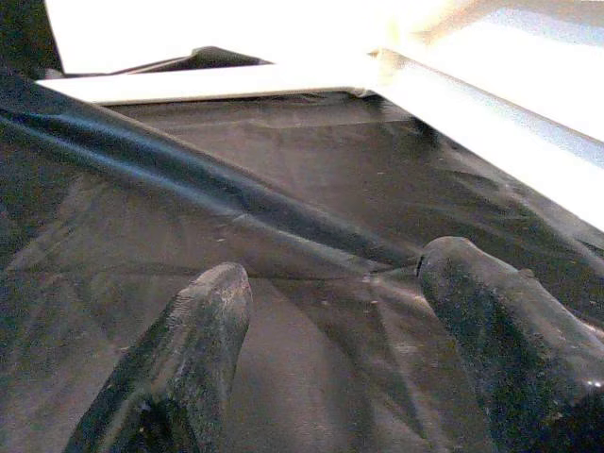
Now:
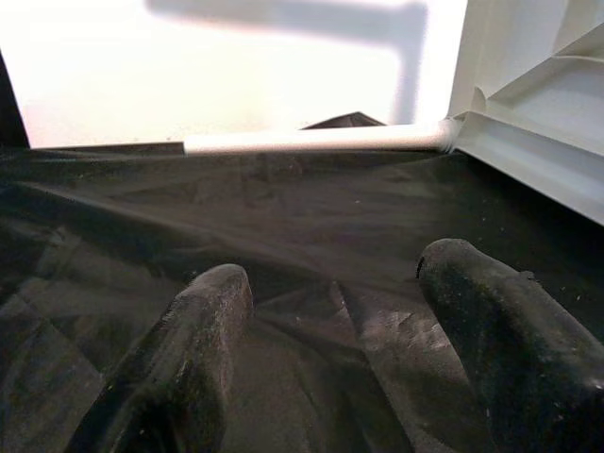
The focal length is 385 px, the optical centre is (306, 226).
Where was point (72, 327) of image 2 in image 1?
[87, 287]
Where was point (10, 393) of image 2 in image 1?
[20, 354]
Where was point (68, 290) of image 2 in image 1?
[86, 243]
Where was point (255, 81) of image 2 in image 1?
[304, 17]
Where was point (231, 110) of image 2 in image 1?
[274, 49]
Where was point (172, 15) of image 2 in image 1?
out of view
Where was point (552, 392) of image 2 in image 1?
on the gripper
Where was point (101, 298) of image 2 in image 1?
[118, 257]
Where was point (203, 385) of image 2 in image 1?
on the gripper
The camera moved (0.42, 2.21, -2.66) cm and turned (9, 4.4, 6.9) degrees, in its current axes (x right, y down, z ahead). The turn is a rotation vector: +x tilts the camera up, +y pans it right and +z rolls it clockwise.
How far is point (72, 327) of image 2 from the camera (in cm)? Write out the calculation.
Match in image 1: (87, 287)
Lens distortion: small
Without the rotation = (87, 287) rotated by (-9, -4.4, -6.9) degrees = (49, 387)
Disparity in y = 387 - 327 = 60 px
Pixels from centre = 387 - 226 = 161 px
Depth = (focal length * move down - pixels from centre * move ahead) / disparity = (385 * 2.21 - 161 * (-2.66)) / 60 = (850.85 - (-428.26)) / 60 = 1279.11 / 60 = 21.3 cm
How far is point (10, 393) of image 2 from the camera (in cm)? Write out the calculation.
Match in image 1: (20, 354)
Lens distortion: small
Without the rotation = (20, 354) rotated by (-9, -4.4, -6.9) degrees = (-30, 478)
Disparity in y = 478 - 393 = 85 px
Pixels from centre = 478 - 226 = 252 px
Depth = (focal length * move down - pixels from centre * move ahead) / disparity = (385 * 2.21 - 252 * (-2.66)) / 85 = (850.85 - (-670.32)) / 85 = 1521.17 / 85 = 17.9 cm
